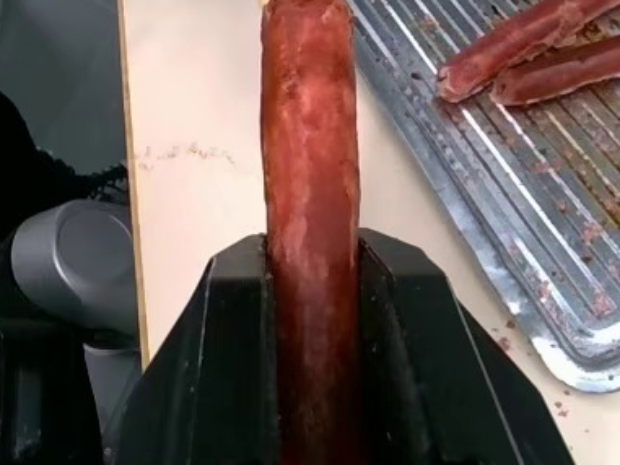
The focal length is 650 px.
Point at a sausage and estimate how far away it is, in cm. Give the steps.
Pixel: (544, 26)
Edge pixels: (531, 7), (554, 47)
Size in pixels = √((554 − 531)² + (47 − 7)²) = 46 px
Actual size ≈ 1.7 cm
Distance from the camera = focal length × actual size / size in pixels = 650 × 1.7 / 46 = 24.0 cm
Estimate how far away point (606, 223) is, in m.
0.21
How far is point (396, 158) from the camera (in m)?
0.26
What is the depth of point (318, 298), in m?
0.08
